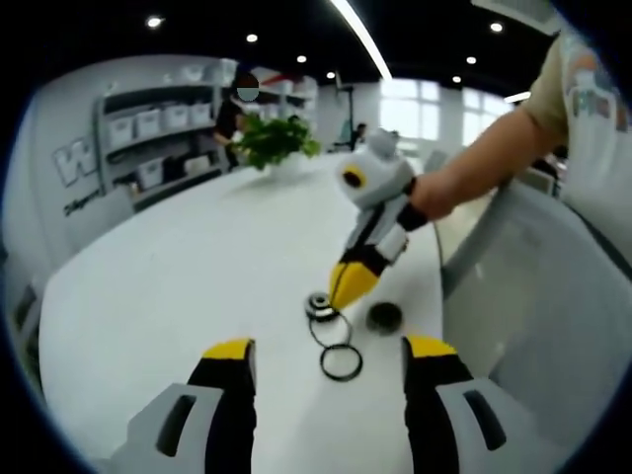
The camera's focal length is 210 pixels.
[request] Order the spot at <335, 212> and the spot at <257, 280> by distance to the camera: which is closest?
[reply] the spot at <257, 280>
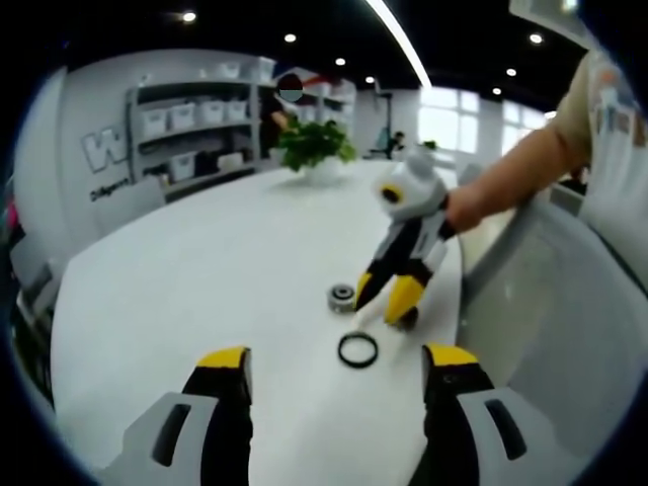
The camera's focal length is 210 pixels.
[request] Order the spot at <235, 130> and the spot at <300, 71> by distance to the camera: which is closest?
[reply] the spot at <235, 130>
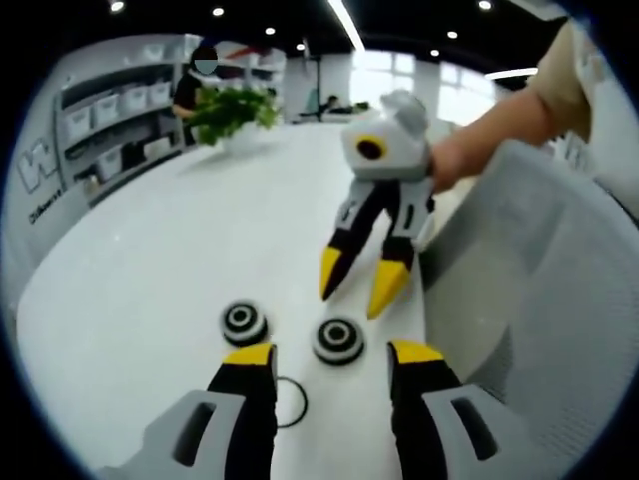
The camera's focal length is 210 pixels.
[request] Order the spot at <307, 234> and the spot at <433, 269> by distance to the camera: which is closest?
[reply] the spot at <433, 269>
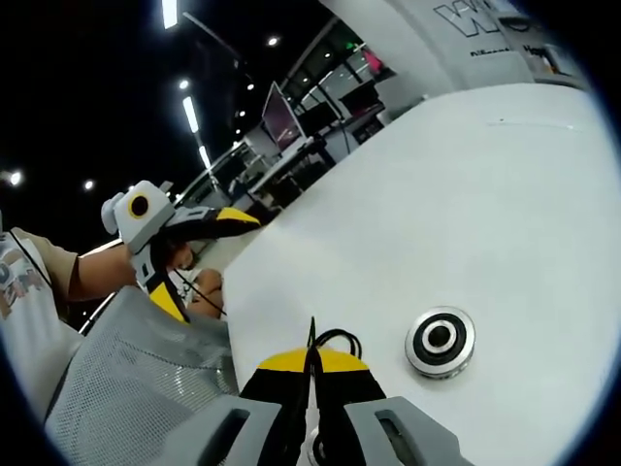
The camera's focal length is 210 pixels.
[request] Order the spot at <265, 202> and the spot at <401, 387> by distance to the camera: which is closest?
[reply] the spot at <401, 387>
